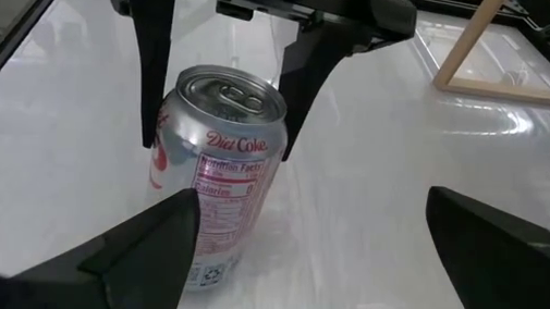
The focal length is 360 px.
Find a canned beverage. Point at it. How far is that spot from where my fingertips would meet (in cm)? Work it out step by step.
Where the fingertips would meet: at (316, 210), depth ≈ 10.9 cm
Canned beverage: at (221, 138), depth ≈ 15.5 cm
Ahead = object depth − fingertip depth = 15.5 − 10.9 = 4.6 cm
Right of the fingertips ≈ -3.7 cm
Down from the fingertips ≈ -2.3 cm
Straight-line distance = √(ahead² + right² + down²) = √(4.6² + (-3.7)² + (-2.3)²) = 6.3 cm
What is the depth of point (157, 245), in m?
0.076
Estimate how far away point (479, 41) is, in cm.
57.0
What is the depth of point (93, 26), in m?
0.397
